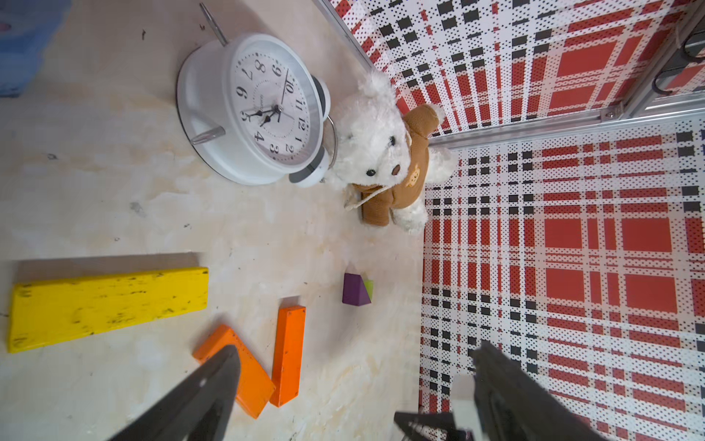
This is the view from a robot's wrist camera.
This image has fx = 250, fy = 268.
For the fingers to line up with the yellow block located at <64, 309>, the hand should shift 15.2 centimeters to the left.
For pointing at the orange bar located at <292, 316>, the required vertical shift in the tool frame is down.
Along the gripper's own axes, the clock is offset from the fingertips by 7.9 centimeters to the left, 7.5 centimeters up and 14.7 centimeters forward.
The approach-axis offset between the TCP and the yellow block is 3.3 centimeters.
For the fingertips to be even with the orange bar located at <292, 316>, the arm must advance 13.2 centimeters.
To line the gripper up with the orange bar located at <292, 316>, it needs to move 6.8 centimeters to the left.
